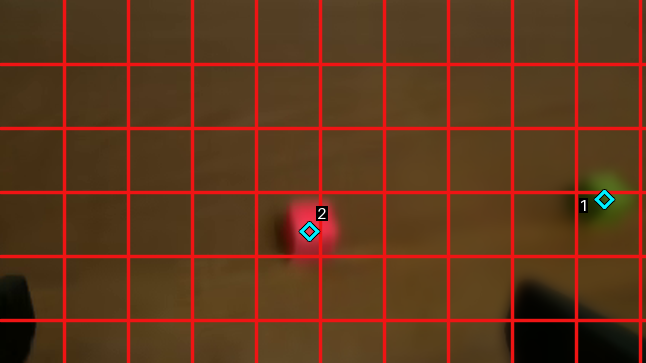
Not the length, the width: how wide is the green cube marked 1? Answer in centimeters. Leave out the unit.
4.3

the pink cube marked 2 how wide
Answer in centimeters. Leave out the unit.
3.0

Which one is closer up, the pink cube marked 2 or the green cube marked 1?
pink cube

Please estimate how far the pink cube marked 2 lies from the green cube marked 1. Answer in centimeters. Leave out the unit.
22.5

